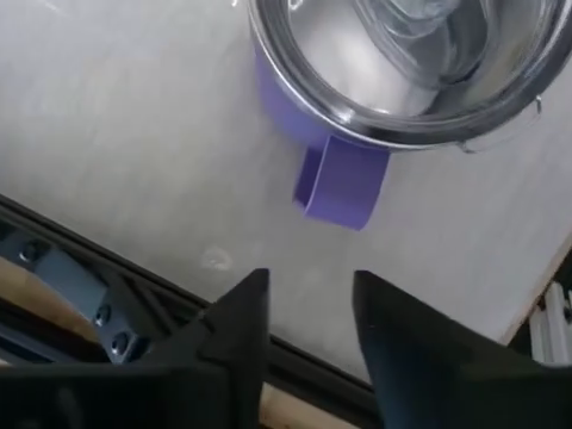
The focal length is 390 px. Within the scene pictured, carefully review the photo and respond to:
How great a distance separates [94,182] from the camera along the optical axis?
0.775ft

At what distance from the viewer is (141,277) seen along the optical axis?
0.238m

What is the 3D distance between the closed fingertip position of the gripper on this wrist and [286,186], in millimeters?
143

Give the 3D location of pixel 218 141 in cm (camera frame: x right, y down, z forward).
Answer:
(-4.2, -4.5, 23.8)

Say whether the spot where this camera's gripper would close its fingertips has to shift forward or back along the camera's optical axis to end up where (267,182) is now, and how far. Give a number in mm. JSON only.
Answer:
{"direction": "forward", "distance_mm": 136}

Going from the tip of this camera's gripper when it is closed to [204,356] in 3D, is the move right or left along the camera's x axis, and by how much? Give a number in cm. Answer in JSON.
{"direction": "left", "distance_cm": 2.0}

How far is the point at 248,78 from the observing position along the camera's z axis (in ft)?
0.757

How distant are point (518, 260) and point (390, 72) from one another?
0.158 meters

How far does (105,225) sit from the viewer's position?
9.53 inches

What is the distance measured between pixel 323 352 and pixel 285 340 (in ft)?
0.096

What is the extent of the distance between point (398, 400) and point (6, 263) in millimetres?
252

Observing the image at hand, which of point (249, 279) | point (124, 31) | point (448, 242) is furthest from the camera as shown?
point (448, 242)

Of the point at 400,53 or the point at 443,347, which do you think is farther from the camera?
the point at 400,53

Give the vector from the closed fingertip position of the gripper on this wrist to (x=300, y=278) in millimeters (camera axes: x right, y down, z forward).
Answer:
(2, 23, 151)

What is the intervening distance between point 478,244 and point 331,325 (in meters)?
0.115

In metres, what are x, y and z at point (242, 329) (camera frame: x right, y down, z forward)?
(-0.008, 0.021, 0.069)

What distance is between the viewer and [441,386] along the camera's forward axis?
0.061 meters

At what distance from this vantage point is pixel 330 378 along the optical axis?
26.2 cm

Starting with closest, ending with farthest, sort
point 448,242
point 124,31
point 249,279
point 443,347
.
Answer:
1. point 443,347
2. point 249,279
3. point 124,31
4. point 448,242

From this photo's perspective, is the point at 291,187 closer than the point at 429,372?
No

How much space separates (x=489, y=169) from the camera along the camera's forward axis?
0.256m

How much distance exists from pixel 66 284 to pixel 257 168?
0.429ft

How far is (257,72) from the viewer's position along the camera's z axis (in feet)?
0.743

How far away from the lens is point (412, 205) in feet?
0.843

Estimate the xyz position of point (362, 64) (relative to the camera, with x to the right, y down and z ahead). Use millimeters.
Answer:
(46, -90, 234)

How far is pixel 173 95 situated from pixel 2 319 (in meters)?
0.177

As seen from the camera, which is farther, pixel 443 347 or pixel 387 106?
pixel 387 106
